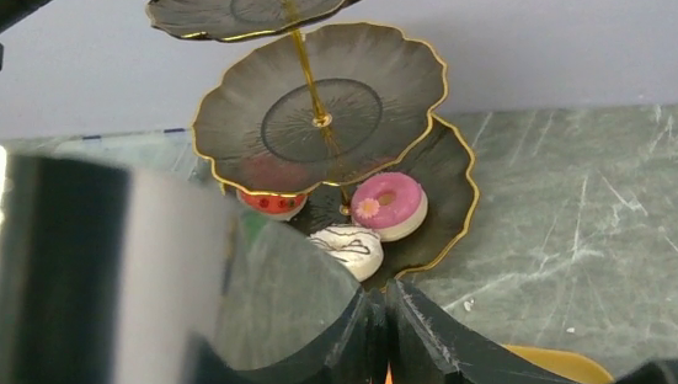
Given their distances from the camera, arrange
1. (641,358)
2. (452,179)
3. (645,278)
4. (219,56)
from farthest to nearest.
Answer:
1. (219,56)
2. (452,179)
3. (645,278)
4. (641,358)

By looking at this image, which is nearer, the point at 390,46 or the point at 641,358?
the point at 641,358

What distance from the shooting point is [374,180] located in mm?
494

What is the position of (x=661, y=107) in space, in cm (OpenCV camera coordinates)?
(32.2, -8.4, 54.9)

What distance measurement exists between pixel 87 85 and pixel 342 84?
415mm

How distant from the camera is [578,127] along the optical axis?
0.554m

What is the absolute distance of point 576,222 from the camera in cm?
46.8

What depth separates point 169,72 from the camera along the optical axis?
0.663m

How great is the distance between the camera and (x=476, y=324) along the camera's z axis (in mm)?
415

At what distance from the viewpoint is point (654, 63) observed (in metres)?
0.535

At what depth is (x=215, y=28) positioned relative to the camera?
0.344 m

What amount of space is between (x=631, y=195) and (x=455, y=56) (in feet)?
0.721

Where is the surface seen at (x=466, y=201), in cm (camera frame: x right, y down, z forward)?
(11.2, 0.9, 47.6)

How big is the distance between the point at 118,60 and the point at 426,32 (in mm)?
381

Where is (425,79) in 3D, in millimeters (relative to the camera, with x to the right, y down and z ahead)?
(67, -87, 425)

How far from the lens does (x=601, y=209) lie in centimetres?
47.1

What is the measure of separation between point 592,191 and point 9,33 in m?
0.706

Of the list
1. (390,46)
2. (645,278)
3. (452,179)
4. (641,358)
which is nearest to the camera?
(641,358)

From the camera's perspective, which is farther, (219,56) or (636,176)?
(219,56)

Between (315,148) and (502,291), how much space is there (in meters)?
0.190

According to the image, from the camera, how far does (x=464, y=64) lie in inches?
22.71

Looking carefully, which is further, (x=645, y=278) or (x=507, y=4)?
(x=507, y=4)

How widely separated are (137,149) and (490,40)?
0.409 meters
